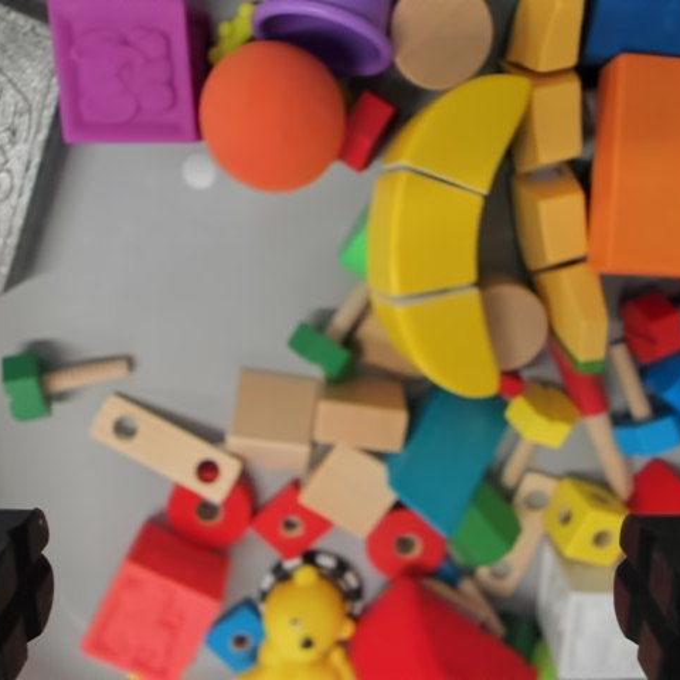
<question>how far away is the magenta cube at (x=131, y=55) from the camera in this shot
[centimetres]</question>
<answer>28.1 cm</answer>
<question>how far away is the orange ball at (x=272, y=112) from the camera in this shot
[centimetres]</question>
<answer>27.6 cm</answer>
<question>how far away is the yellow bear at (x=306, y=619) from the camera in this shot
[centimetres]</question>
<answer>39.2 cm</answer>
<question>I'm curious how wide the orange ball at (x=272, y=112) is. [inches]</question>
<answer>2.3 in</answer>
